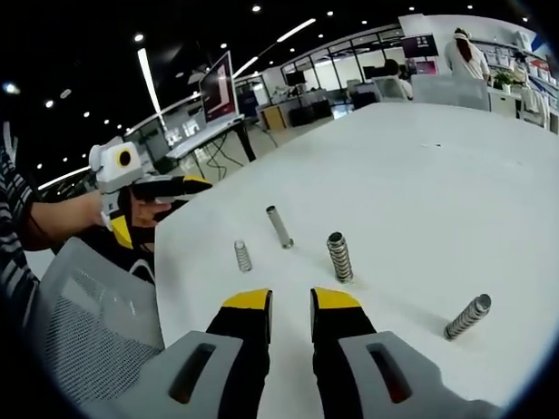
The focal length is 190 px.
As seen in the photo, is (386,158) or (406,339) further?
(386,158)

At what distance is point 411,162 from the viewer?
0.289 m

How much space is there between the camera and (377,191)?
26.0 centimetres

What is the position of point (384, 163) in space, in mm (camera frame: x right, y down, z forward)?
(199, -87, 320)

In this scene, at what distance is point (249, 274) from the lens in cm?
22.1

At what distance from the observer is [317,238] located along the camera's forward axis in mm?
232

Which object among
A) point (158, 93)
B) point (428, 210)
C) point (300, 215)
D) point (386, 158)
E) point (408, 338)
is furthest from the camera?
point (158, 93)

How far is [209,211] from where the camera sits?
0.419 meters

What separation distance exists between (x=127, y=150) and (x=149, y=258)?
73.2 centimetres

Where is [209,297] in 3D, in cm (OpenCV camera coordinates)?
(-8.7, 10.8, 20.9)

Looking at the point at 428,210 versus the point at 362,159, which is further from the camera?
the point at 362,159

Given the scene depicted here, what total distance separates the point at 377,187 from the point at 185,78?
18.433ft

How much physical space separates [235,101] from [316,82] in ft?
17.716

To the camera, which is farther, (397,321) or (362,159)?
(362,159)

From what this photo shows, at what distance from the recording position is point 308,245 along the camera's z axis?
227mm

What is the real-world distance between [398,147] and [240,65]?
5900 millimetres

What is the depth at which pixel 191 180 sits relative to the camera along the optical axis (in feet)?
0.883

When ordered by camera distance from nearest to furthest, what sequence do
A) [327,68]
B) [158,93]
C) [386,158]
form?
1. [386,158]
2. [158,93]
3. [327,68]

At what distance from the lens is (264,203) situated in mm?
353

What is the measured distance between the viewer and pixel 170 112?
4266 millimetres

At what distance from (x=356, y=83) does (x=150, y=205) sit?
17.628 feet

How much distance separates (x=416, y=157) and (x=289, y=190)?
0.873 ft

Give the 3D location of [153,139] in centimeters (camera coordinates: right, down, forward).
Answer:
(-344.3, -189.6, 417.5)
